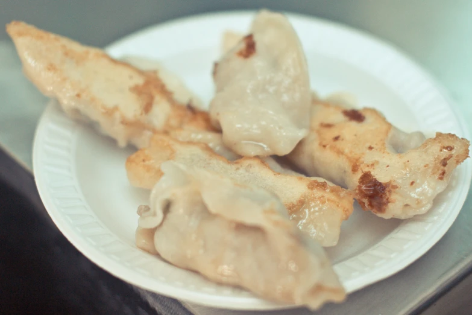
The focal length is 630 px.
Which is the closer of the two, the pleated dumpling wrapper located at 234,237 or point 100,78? The pleated dumpling wrapper located at 234,237.
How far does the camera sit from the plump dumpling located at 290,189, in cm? 25 cm.
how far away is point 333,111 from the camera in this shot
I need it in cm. 29 cm.
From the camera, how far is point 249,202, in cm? 23 cm.
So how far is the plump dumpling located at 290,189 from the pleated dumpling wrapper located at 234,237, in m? 0.04 m.
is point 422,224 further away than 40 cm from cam No.
